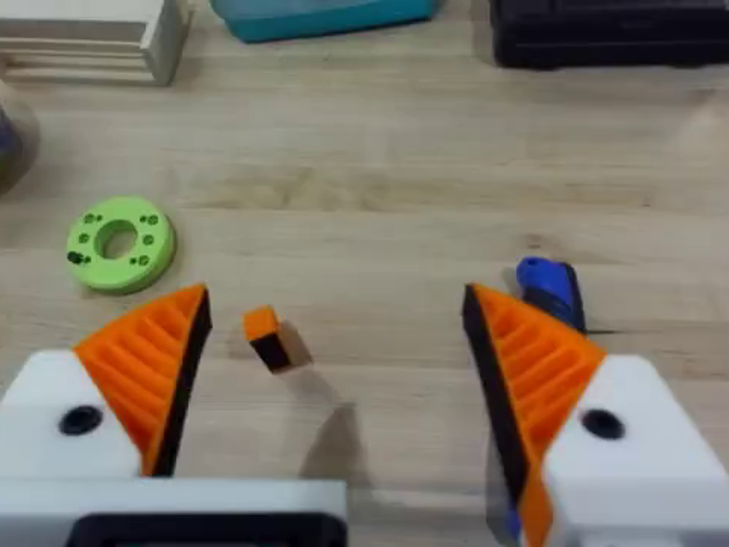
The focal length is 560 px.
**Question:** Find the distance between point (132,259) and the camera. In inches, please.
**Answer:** 17.8 in

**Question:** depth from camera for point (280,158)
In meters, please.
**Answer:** 0.512 m

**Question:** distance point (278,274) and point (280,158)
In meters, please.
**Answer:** 0.117 m

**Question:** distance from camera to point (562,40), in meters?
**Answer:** 0.515 m

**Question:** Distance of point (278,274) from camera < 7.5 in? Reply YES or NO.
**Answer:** NO

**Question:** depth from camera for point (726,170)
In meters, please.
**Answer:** 0.496 m

